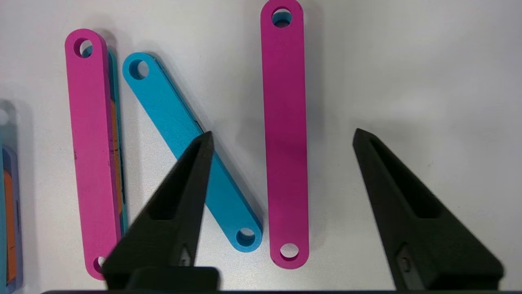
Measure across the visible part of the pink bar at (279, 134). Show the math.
Actual size ≈ 1.9 cm
Edges: (265, 135), (305, 133)
Apparent size = √((305 − 265)² + (135 − 133)²) = 40 px
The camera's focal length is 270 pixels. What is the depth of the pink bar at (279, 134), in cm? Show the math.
Depth = focal length × actual size ÷ apparent size = 270 × 1.9 ÷ 40 = 12.8 cm
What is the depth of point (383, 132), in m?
0.134
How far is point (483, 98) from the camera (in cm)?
12.9
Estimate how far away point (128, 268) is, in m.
0.065
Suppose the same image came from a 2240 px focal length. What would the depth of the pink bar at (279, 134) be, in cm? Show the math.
Depth = focal length × actual size ÷ apparent size = 2240 × 1.9 ÷ 40 = 106.4 cm
